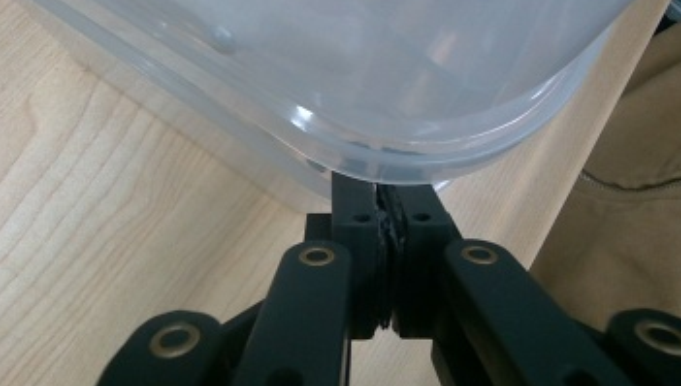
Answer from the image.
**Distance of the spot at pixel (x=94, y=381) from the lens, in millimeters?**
188

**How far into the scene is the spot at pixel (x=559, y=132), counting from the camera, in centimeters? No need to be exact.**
25

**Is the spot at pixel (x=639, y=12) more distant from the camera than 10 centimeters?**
Yes

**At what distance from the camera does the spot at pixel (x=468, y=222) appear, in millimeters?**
230

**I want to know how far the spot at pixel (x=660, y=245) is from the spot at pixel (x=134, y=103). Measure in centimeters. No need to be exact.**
28

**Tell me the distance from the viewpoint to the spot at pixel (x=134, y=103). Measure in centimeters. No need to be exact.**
21

